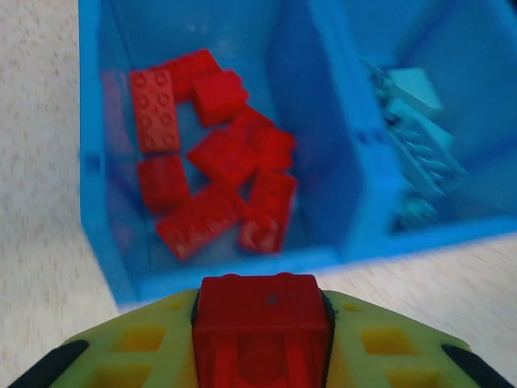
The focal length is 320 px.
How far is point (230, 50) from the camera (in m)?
0.302
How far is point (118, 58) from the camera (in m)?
0.220
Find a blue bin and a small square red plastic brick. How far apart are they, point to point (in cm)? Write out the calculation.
Blue bin: at (295, 52), depth ≈ 24.1 cm
Small square red plastic brick: at (162, 177), depth ≈ 22.6 cm
Difference in the image plane ≈ 13.7 cm
Depth difference = 24.1 - 22.6 = 1.5 cm
Distance = √(difference in the image plane² + depth difference²) = √(13.7² + 1.5²) = 13.8 cm
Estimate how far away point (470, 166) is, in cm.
27.5
